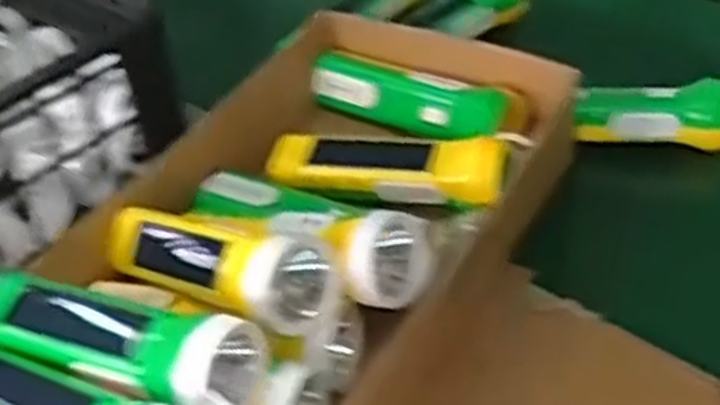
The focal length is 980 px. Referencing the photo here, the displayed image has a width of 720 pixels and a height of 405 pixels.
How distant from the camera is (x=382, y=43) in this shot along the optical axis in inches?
29.78

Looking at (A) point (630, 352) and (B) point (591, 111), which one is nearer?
(A) point (630, 352)

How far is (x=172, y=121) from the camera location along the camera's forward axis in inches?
27.61

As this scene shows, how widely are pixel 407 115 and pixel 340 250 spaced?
20.8cm

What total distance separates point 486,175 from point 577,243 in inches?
5.38

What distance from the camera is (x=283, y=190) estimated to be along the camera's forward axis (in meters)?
0.65

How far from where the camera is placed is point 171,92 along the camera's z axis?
2.285ft

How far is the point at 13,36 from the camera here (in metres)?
0.84

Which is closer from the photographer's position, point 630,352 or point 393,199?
point 630,352

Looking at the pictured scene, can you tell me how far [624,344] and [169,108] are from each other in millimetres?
351

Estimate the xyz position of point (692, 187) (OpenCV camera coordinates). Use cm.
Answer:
(24.9, -1.1, 72.1)

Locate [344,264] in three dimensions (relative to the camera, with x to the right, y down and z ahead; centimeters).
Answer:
(-0.8, 3.3, 52.6)

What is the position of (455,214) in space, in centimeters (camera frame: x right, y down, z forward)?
(6.4, 0.8, 64.7)

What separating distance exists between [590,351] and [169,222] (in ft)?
0.86

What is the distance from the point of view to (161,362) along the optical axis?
0.47 metres

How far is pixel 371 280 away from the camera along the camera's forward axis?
1.732 ft

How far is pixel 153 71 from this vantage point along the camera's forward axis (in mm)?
677

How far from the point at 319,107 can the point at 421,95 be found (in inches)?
3.44

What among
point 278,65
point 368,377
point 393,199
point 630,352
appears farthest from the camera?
point 278,65

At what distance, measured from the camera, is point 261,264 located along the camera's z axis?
1.660 ft

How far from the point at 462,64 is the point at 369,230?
9.10 inches

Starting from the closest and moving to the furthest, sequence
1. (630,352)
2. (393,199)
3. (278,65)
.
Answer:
(630,352) → (393,199) → (278,65)

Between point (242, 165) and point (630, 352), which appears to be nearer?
point (630, 352)
